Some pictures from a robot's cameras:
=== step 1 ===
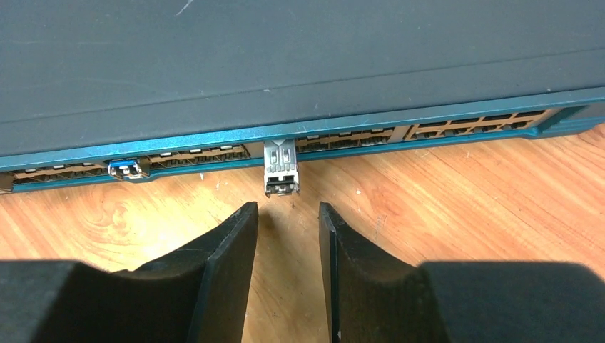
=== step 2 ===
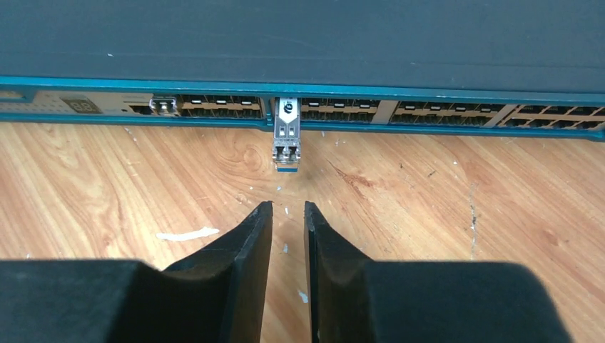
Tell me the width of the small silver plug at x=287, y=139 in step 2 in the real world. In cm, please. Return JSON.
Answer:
{"value_cm": 1.3}
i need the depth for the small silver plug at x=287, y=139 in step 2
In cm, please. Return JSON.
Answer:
{"value_cm": 15.4}
